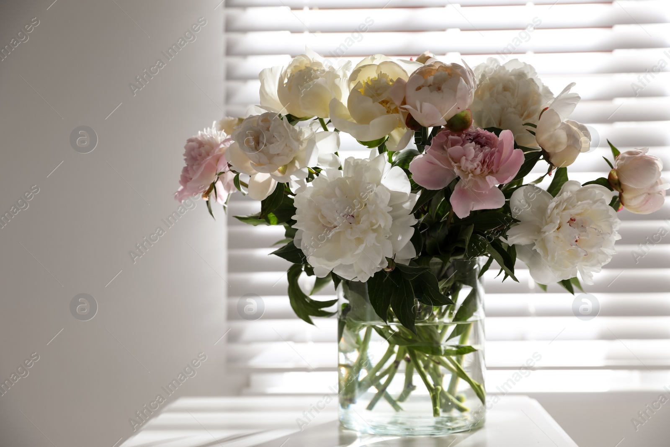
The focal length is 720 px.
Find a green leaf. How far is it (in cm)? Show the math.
Location: (303, 299)
Endpoints: (286, 272), (318, 316)
Size in the image = sqrt((318 - 286)^2 + (316 - 272)^2) = 54 px
Actual size: about 7.6 cm
Depth = focal length * actual size / size in the image = 720 * 7.6 / 54 = 101.3 cm
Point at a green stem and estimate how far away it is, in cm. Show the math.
Location: (356, 369)
Endpoints: (345, 404), (370, 326)
Size in the image = sqrt((370 - 345)^2 + (404 - 326)^2) = 82 px
Actual size: about 10.5 cm
Depth = focal length * actual size / size in the image = 720 * 10.5 / 82 = 92.2 cm
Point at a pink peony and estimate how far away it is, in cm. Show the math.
Location: (470, 167)
Endpoints: (411, 170), (522, 164)
Size in the image = sqrt((522 - 411)^2 + (170 - 164)^2) = 111 px
Actual size: about 11.7 cm
Depth = focal length * actual size / size in the image = 720 * 11.7 / 111 = 75.9 cm
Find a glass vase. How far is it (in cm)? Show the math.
Location: (414, 360)
Endpoints: (350, 427), (482, 288)
Size in the image = sqrt((482 - 350)^2 + (427 - 288)^2) = 192 px
Actual size: about 24.3 cm
Depth = focal length * actual size / size in the image = 720 * 24.3 / 192 = 91.1 cm
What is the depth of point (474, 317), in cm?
93.2
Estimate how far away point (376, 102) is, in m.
0.783
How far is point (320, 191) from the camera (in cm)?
78.3
